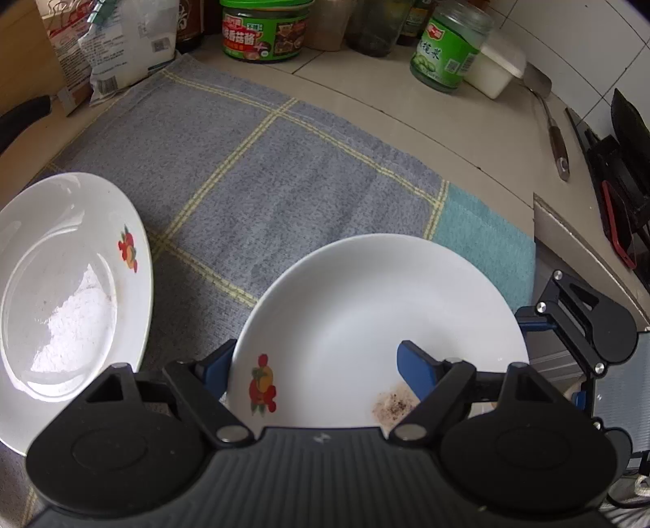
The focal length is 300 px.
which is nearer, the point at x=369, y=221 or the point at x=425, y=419 the point at x=425, y=419
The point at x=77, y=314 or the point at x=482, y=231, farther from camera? the point at x=482, y=231
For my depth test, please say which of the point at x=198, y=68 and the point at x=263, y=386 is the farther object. the point at x=198, y=68
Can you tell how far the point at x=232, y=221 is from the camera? 18.7 centimetres
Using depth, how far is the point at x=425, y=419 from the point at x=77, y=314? 19.3 centimetres
